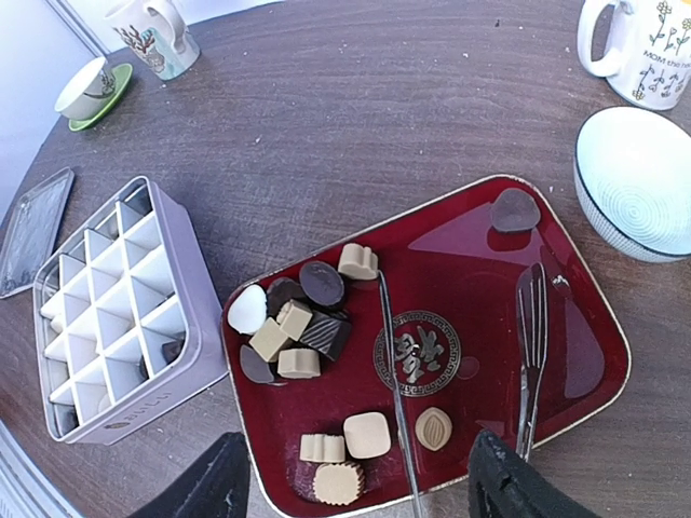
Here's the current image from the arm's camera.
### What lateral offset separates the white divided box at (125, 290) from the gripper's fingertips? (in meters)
Lining my fingers up with the white divided box at (125, 290) takes a sideways move of 0.179 m to the left.

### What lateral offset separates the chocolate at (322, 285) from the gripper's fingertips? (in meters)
Lining my fingers up with the chocolate at (322, 285) takes a sideways move of 0.021 m to the left.

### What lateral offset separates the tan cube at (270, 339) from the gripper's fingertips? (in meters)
Lining my fingers up with the tan cube at (270, 339) takes a sideways move of 0.054 m to the left.

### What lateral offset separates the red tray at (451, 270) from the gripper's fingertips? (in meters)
Lining my fingers up with the red tray at (451, 270) takes a sideways move of 0.065 m to the right.

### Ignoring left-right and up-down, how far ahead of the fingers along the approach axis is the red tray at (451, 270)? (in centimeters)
Counting only the direction the gripper points, the red tray at (451, 270) is ahead of the jaw tips by 15.1 cm.

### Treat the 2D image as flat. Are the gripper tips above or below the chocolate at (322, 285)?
In the 2D image, the gripper tips are below the chocolate at (322, 285).

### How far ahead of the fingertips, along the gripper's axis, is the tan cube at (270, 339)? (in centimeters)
Moving straight along its axis, the tool tip reaches the level of the tan cube at (270, 339) after 12.7 cm.

